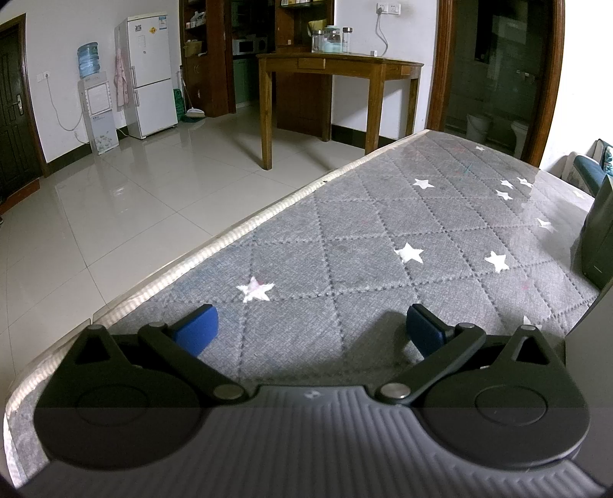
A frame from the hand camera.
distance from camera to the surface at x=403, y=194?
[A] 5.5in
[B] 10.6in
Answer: B
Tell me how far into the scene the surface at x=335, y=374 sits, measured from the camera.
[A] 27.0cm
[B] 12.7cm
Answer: B
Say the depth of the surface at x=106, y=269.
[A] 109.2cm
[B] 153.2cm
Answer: A
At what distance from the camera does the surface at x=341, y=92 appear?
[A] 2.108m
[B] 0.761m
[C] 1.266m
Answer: A
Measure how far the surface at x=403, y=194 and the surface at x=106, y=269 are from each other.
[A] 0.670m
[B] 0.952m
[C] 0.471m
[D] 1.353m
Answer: D
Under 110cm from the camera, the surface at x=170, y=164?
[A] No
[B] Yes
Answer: A
